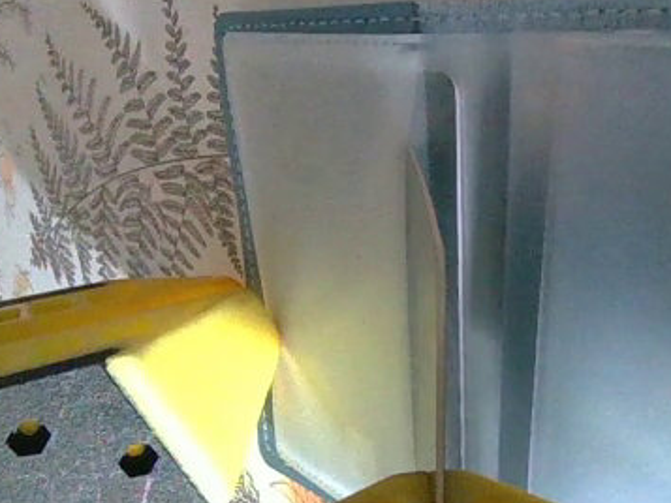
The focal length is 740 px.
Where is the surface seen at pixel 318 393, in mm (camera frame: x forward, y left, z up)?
(164, 3, -31)

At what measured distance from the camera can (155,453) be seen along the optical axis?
0.130m

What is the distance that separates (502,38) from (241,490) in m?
0.142

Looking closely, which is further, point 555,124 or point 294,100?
point 294,100

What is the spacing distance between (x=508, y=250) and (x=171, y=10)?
0.108 m

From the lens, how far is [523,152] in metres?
0.112

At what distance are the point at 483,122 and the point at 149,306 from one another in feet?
0.276

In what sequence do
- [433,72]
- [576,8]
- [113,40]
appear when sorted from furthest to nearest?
[113,40] → [433,72] → [576,8]

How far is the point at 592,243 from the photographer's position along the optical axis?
10.6 centimetres

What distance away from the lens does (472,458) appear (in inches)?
5.23

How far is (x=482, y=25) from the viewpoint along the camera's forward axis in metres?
0.111

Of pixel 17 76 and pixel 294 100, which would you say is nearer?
pixel 294 100

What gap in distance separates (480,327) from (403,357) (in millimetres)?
19

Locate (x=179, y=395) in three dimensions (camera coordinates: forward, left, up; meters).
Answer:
(0.132, 0.027, -0.025)

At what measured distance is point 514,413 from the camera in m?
0.124

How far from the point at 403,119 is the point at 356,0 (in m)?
0.024

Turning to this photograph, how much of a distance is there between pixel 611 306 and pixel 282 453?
101 mm

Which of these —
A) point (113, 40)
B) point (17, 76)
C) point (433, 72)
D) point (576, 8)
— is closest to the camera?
point (576, 8)

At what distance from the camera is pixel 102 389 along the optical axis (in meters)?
0.124

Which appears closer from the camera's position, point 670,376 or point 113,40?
point 670,376

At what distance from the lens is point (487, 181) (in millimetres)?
118

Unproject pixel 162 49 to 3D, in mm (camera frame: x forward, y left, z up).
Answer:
(186, 42, 50)

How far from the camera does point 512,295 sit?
0.119 metres
